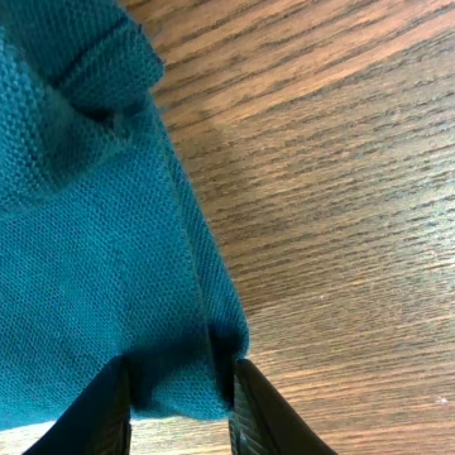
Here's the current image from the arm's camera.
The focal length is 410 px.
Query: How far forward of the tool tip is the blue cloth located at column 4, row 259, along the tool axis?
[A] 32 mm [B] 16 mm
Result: B
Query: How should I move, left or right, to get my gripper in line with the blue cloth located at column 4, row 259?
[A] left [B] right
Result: A
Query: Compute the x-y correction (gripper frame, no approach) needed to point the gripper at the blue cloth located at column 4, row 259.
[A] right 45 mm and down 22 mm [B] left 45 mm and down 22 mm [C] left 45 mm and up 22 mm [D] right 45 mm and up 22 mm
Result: C
